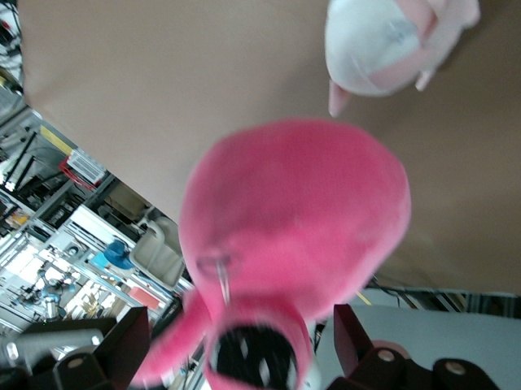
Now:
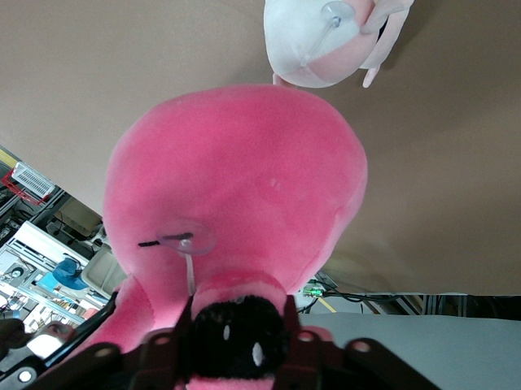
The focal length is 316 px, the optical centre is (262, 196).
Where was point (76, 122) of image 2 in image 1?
[133, 117]
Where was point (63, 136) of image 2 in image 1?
[121, 129]
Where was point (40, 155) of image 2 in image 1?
[99, 146]
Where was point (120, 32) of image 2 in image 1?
[181, 36]
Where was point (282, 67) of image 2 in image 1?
[342, 77]
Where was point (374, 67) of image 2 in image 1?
[429, 70]
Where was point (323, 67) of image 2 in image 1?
[383, 80]
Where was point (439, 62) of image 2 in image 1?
[499, 64]
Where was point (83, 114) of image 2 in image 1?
[140, 110]
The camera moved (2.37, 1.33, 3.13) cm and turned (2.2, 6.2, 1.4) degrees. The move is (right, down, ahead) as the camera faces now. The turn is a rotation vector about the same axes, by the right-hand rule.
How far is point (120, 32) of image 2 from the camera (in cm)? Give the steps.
In image 1: (181, 36)
Lens distortion: small
With the camera's turn undone = (181, 36) rotated by (-2.2, -6.2, -1.4) degrees = (141, 48)
Disparity in x = 141 − 120 = 21 px
Pixels from centre = 141 − 262 = -121 px
Depth = (focal length × move right − pixels from centre × move ahead) / disparity = (316 × 2.37 − (-121) × 3.13) / 21 = (748.92 − (-378.73)) / 21 = 1127.65 / 21 = 53.7 cm
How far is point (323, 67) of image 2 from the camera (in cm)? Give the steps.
In image 1: (383, 80)
Lens distortion: small
With the camera's turn undone = (383, 80) rotated by (-2.2, -6.2, -1.4) degrees = (341, 95)
Disparity in y = 95 − 67 = 28 px
Pixels from centre = 95 − 196 = -101 px
Depth = (focal length × move down − pixels from centre × move ahead) / disparity = (316 × 1.33 − (-101) × 3.13) / 28 = (420.28 − (-316.13)) / 28 = 736.41 / 28 = 26.3 cm
